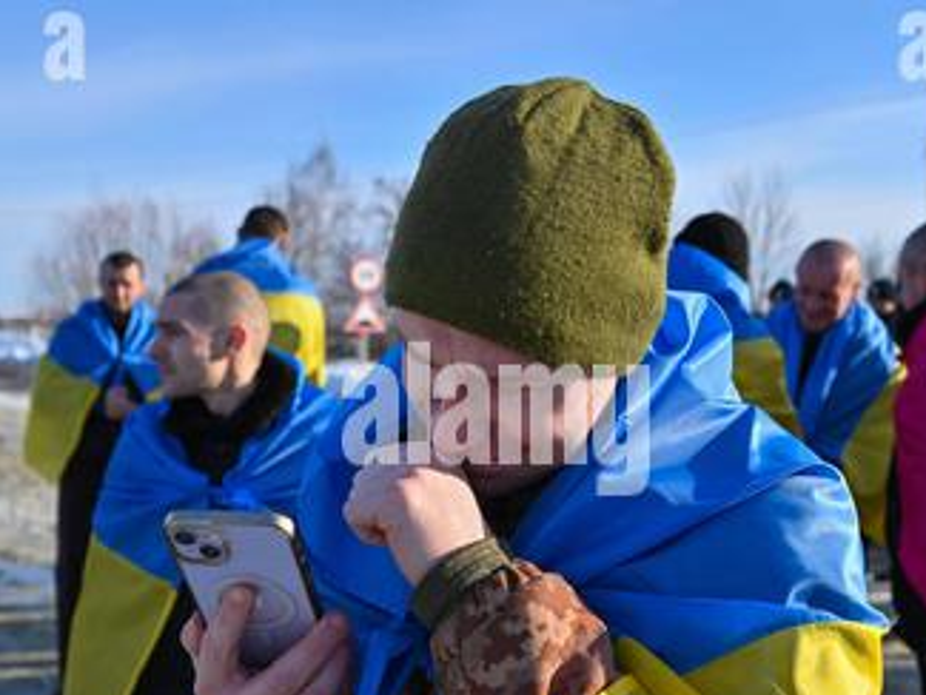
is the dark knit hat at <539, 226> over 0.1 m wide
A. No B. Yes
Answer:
B. Yes
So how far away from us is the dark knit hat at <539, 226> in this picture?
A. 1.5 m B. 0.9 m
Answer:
A. 1.5 m
